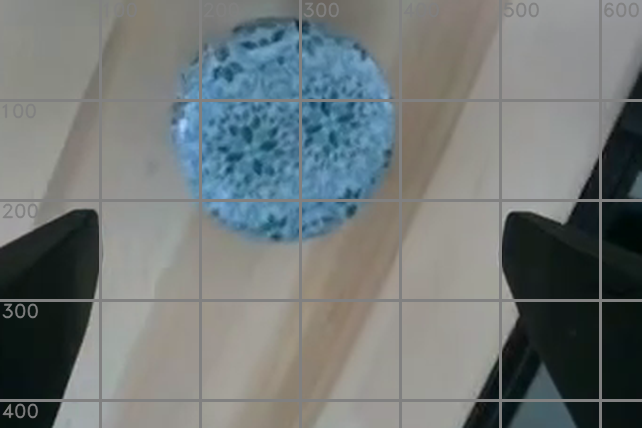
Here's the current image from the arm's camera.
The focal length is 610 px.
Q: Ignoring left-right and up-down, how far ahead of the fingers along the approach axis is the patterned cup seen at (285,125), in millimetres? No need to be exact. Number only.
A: 56
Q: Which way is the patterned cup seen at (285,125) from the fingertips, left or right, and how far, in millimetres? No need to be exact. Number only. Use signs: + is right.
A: -1
